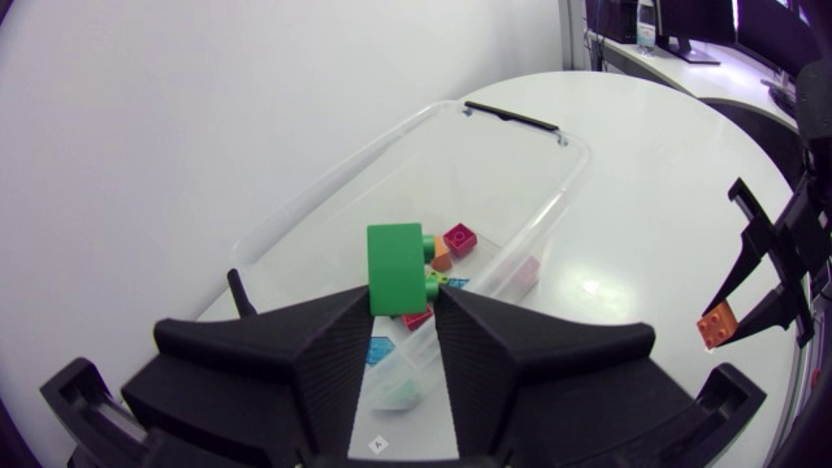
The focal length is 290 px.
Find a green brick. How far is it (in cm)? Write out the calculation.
Position in the image: (394, 239)
Opposite edges: (395, 225), (398, 314)
Size in pixels = √((398 - 395)² + (314 - 225)²) = 89 px
Physical size ≈ 3.0 cm
Depth = focal length × physical size / size in pixels = 290 × 3.0 / 89 = 9.8 cm
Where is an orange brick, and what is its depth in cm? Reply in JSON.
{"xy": [443, 259], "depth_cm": 35.1}
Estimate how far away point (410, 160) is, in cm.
31.5
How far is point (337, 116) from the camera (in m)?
0.52
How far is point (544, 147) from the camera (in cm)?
23.8
